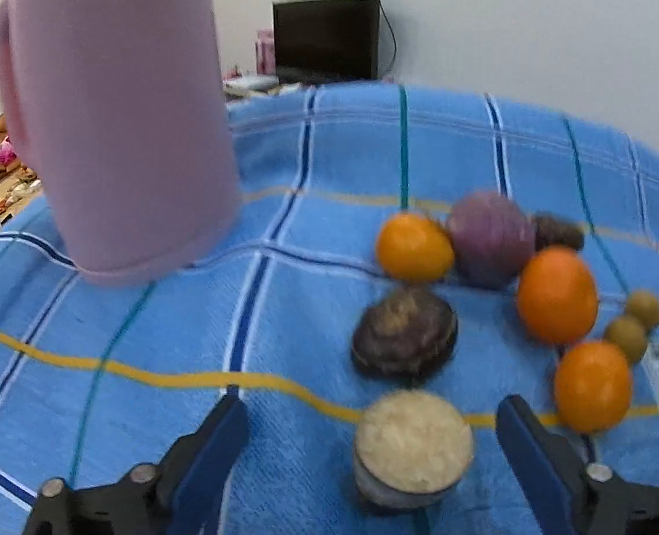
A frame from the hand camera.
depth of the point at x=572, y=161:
24.7 centimetres.
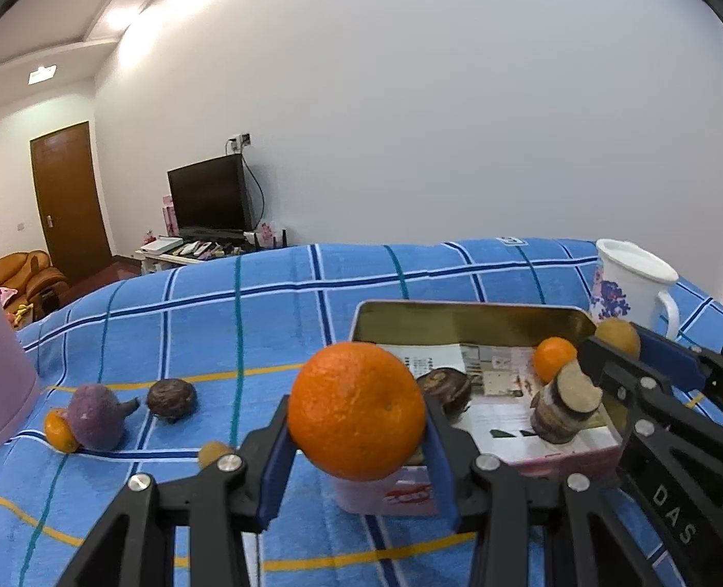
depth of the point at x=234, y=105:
148.8 centimetres.
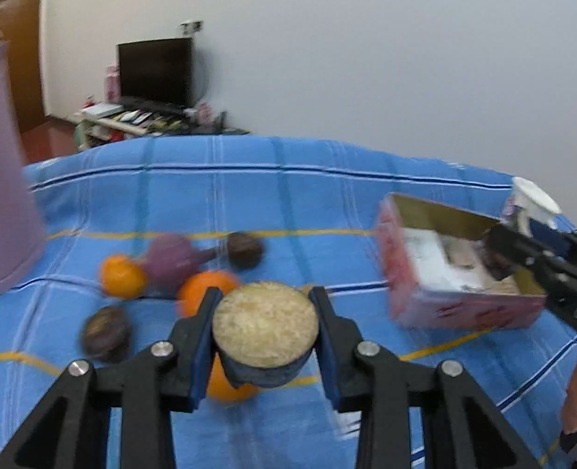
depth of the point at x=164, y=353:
7.1 centimetres.
